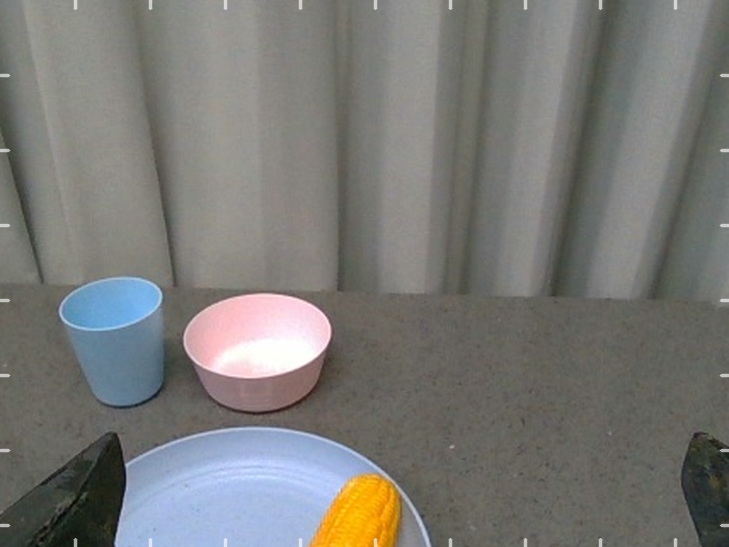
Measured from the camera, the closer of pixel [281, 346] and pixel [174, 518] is pixel [174, 518].
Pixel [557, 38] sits 23.4 inches from the camera.
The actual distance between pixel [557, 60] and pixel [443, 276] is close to 9.4 inches.
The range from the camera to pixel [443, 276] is 28.5 inches.
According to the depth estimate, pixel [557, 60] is 23.7 inches from the camera.
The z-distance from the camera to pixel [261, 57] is 22.9 inches.
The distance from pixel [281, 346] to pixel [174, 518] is 8.0 inches.
